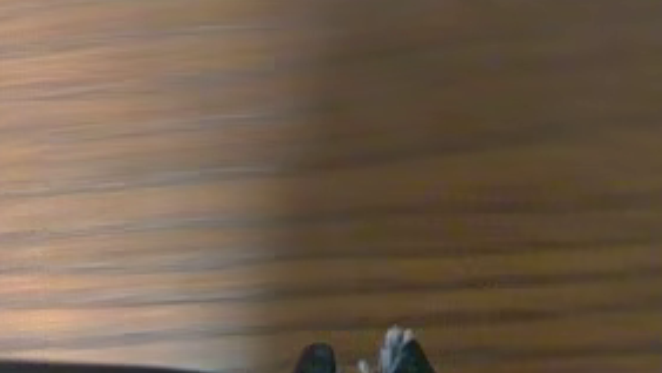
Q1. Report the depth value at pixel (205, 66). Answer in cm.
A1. approx. 12.5 cm

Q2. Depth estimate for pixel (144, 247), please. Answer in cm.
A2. approx. 12.6 cm

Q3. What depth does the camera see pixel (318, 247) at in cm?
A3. approx. 12.2 cm

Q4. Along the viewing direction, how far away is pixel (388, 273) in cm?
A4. approx. 12.0 cm

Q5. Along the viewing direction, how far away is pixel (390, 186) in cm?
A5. approx. 12.0 cm

